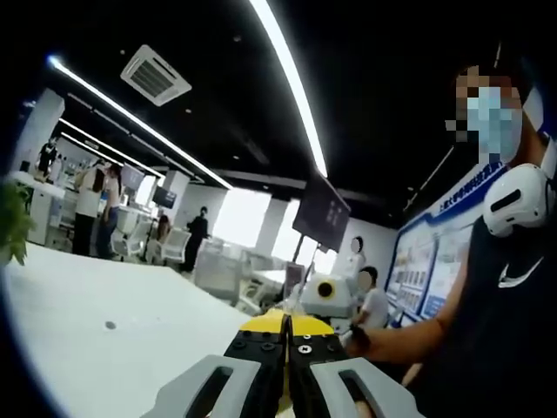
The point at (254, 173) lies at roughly 4.5 metres from the camera.
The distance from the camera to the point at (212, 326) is 0.6 metres.
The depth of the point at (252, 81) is 1.6 metres.
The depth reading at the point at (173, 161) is 4.7 metres.
